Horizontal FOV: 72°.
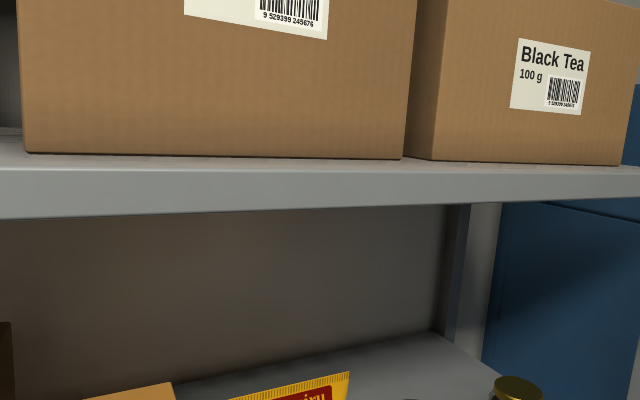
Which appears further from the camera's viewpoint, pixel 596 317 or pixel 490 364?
pixel 490 364

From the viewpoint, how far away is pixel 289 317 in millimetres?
854

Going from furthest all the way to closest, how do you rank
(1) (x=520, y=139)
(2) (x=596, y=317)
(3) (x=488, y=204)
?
(3) (x=488, y=204) > (2) (x=596, y=317) > (1) (x=520, y=139)

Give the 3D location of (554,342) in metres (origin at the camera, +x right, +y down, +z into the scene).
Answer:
(0.507, 0.308, 0.956)

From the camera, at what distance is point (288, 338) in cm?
86.1

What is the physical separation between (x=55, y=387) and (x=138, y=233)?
26.6cm

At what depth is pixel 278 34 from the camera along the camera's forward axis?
35.6 cm

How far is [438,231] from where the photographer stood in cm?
99.3

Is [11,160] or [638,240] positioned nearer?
[11,160]

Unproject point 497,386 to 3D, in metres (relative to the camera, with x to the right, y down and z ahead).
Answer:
(0.253, 0.265, 0.629)

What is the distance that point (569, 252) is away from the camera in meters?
0.922

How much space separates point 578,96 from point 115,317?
0.731 metres

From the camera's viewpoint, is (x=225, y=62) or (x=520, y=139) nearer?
(x=225, y=62)

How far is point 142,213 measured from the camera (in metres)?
0.265

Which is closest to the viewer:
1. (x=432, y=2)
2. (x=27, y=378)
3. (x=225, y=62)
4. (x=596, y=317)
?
(x=225, y=62)

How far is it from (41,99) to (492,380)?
0.860 m

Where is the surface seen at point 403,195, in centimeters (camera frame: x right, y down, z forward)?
(6.7, -0.4, 35.4)

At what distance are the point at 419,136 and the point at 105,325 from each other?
0.565 meters

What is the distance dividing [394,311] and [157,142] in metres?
0.768

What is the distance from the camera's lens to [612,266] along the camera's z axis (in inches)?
33.33

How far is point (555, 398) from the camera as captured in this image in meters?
0.957

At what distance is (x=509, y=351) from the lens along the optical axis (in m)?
1.060

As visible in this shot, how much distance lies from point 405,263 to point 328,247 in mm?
202
